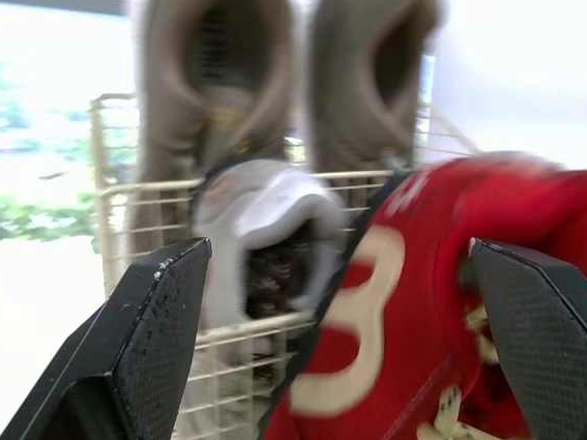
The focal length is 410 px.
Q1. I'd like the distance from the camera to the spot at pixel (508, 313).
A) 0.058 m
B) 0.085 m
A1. B)

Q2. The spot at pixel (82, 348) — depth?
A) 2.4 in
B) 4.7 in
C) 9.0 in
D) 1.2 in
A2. A)

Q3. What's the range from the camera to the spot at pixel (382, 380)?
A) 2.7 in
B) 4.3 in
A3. B)

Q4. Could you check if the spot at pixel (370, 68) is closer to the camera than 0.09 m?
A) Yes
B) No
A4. B)

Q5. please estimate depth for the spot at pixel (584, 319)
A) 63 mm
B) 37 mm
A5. A)

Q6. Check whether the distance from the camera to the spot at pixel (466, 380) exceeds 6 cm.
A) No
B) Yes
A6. B)

